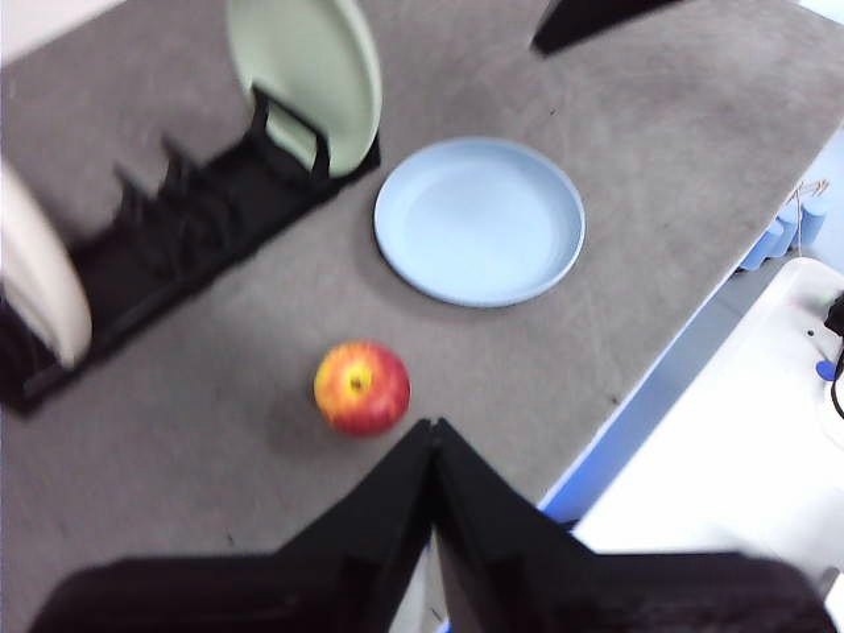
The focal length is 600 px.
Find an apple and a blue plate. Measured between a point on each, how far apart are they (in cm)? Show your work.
Apple: at (361, 383), depth ≈ 45.7 cm
Blue plate: at (482, 223), depth ≈ 59.0 cm
Gap across the image ≈ 17.6 cm
Depth gap = 59.0 − 45.7 = 13.3 cm
Straight-line distance = √(gap across the image² + depth gap²) = √(17.6² + 13.3²) = 22.1 cm
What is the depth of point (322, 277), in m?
0.561
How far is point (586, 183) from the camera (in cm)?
62.4
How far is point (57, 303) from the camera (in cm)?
39.6
